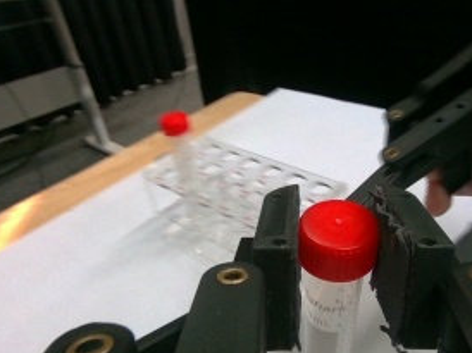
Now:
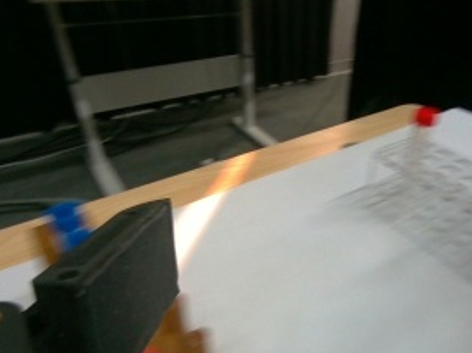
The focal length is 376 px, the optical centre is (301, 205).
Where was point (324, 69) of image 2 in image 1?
[181, 64]
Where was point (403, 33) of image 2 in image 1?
[239, 15]
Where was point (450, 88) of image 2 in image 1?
[296, 64]
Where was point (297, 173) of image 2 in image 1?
[84, 211]
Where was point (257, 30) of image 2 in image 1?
[88, 34]
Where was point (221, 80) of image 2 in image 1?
[53, 98]
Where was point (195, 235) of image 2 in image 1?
out of view
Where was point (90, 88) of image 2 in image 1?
out of view
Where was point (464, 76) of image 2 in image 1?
[305, 50]
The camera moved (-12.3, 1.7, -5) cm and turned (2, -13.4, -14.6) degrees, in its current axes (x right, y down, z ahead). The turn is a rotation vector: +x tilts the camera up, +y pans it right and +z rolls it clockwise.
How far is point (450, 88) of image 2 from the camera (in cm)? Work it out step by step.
In image 1: (296, 64)
Lens distortion: small
Corrected for the turn = (296, 64) rotated by (-2, 13.4, 14.6) degrees = (419, 89)
Parallax in x = 419 - 450 = -31 px
Pixels from centre = 419 - 301 = 118 px
Depth = (focal length * move right - pixels from centre * move ahead) / parallax = (376 * (-12.3) - 118 * (-5)) / (-31) = (-4624.8 - (-590)) / (-31) = -4034.8 / (-31) = 130.2 cm
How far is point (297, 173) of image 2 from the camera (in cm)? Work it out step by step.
In image 1: (84, 211)
Lens distortion: small
Corrected for the turn = (84, 211) rotated by (-2, 13.4, 14.6) degrees = (192, 184)
Parallax in x = 192 - 297 = -105 px
Pixels from centre = 192 - 301 = -109 px
Depth = (focal length * move right - pixels from centre * move ahead) / parallax = (376 * (-12.3) - (-109) * (-5)) / (-105) = (-4624.8 - 545) / (-105) = -5169.8 / (-105) = 49.2 cm
